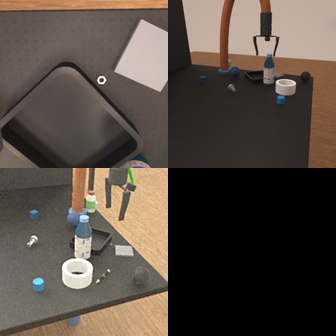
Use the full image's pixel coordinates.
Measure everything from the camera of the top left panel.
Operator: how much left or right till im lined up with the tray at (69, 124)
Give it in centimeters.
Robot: Looks like 2.3 centimeters left.
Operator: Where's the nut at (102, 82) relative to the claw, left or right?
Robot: Easy: right.
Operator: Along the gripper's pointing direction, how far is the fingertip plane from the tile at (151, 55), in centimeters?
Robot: 12.5 centimeters or so.
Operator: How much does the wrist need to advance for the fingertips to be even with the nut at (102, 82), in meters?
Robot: 0.127 meters or so.
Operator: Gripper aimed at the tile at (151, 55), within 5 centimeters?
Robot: No.
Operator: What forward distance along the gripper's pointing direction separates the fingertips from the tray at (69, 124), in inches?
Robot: Close to 4.9 inches.
